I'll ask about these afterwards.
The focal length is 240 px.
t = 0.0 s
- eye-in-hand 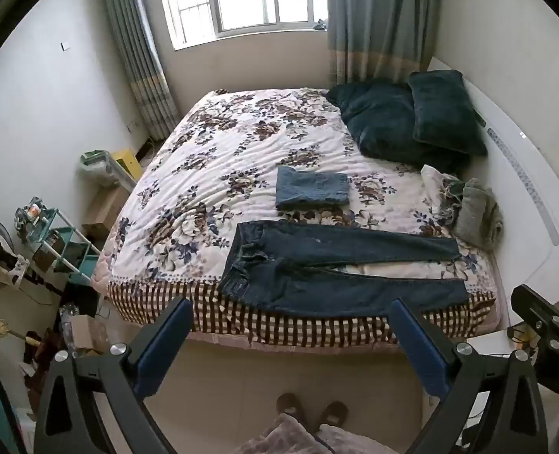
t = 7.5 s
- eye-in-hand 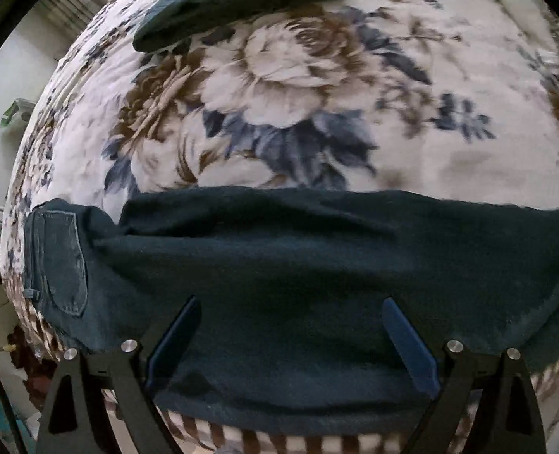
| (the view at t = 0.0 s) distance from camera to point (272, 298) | 75.4 centimetres |
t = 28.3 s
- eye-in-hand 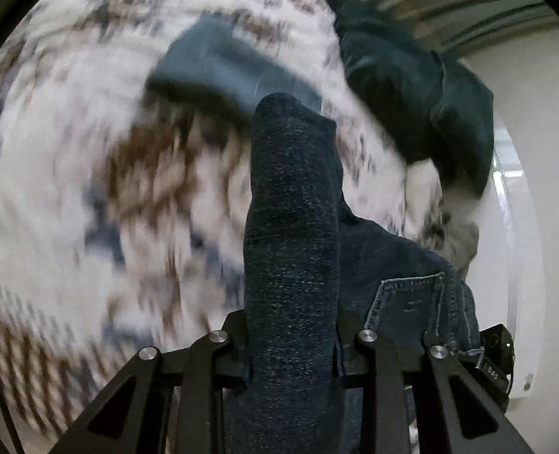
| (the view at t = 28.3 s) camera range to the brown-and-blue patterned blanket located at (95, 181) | 22.7 centimetres |
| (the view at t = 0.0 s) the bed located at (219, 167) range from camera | 119.3 centimetres |
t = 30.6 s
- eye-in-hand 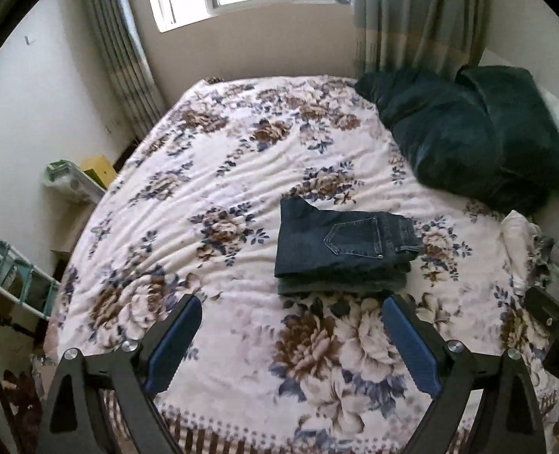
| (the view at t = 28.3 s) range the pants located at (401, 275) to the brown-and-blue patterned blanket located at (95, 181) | 35.2 centimetres |
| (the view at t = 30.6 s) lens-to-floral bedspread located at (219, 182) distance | 76.0 centimetres |
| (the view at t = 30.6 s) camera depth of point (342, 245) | 51.3 centimetres |
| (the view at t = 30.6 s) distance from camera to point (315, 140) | 83.8 centimetres |
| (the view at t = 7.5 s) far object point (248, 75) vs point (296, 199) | point (248, 75) |
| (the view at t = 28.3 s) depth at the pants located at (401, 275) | 17.3 centimetres |
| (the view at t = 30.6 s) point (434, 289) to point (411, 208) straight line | 25.4 centimetres |
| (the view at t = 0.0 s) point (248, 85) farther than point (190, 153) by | 63.6 centimetres |
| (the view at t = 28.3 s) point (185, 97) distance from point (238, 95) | 8.3 centimetres |
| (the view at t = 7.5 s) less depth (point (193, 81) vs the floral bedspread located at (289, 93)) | the floral bedspread located at (289, 93) |
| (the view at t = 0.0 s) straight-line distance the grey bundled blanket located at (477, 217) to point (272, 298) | 93.0 centimetres |
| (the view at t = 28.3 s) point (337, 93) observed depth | 57.0 centimetres |
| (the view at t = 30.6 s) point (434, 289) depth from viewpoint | 48.6 centimetres |
